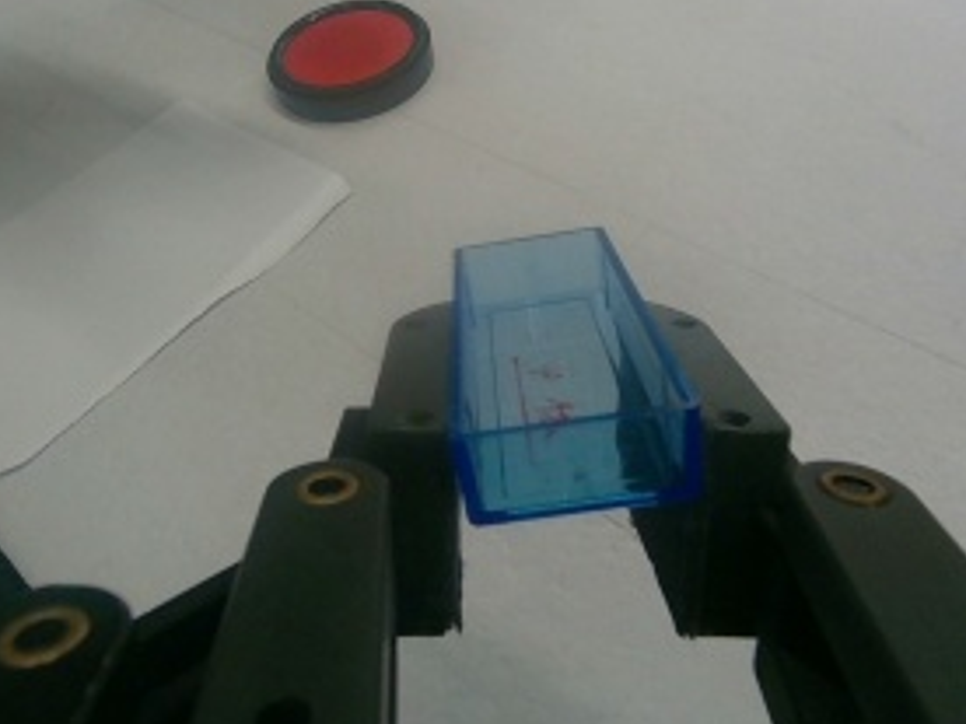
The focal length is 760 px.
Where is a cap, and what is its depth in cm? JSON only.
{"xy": [572, 375], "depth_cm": 8.7}
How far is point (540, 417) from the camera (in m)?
0.081
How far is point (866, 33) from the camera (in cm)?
29.4
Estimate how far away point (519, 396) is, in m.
0.084
